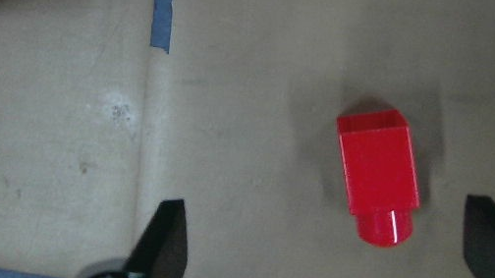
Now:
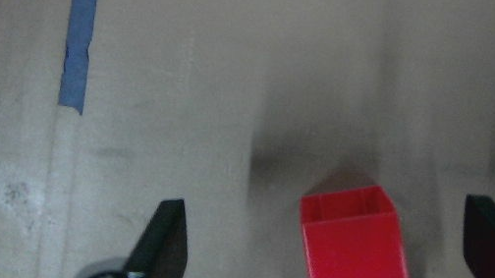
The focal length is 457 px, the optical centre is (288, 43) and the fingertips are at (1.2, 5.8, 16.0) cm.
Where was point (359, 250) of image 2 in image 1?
[380, 154]
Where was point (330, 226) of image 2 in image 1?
[359, 136]
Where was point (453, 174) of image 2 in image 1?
[456, 102]
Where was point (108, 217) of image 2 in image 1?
[191, 131]
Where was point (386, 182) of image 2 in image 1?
[402, 107]
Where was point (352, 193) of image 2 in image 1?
[375, 114]
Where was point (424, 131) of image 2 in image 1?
[433, 68]
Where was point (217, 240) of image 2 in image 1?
[272, 148]
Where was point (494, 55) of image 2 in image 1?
[494, 9]
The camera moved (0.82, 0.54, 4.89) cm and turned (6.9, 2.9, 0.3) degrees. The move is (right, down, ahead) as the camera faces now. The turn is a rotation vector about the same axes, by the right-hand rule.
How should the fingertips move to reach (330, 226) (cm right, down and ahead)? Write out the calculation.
Same point in image 1: (359, 136)
Lens distortion: small
With the camera's turn undone = (359, 136) rotated by (-6.9, -2.9, -0.3) degrees = (338, 194)
Shift in y = 194 − 226 = -32 px
Pixels from centre = 194 − 43 = 151 px
Depth = (focal length × move down − pixels from centre × move ahead) / shift = (457 × 0.54 − 151 × 4.89) / (-32) = (246.78 − 738.39) / (-32) = -491.61 / (-32) = 15.4 cm
Right of the camera = (x − centre x) × depth / focal length = (330 − 288) × 15.4 / 457 = 1.4 cm
Down from the camera = (y − centre y) × depth / focal length = (226 − 43) × 15.4 / 457 = 6.2 cm
Offset = (right, down, depth) − fingertips = (1.4, 6.2, 15.4) − (1.2, 5.8, 16.0) = (0.2, 0.4, -0.6) cm
Would closing now pinch that exact spot? yes
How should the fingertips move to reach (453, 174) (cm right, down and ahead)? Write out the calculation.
Same point in image 1: (456, 102)
Lens distortion: small
With the camera's turn undone = (456, 102) rotated by (-6.9, -2.9, -0.3) degrees = (434, 157)
Shift in x = 434 − 453 = -19 px
Pixels from centre = 434 − 288 = 146 px
Depth = (focal length × move right − pixels from centre × move ahead) / shift = (457 × 0.82 − 146 × 4.89) / (-19) = (374.74 − 713.94) / (-19) = -339.2 / (-19) = 17.9 cm
Right of the camera = (x − centre x) × depth / focal length = (453 − 288) × 17.9 / 457 = 6.5 cm
Down from the camera = (y − centre y) × depth / focal length = (174 − 43) × 17.9 / 457 = 5.1 cm
Offset = (right, down, depth) − fingertips = (6.5, 5.1, 17.9) − (1.2, 5.8, 16.0) = (5.3, -0.7, 1.9) cm
Would closing now pinch that exact spot? no
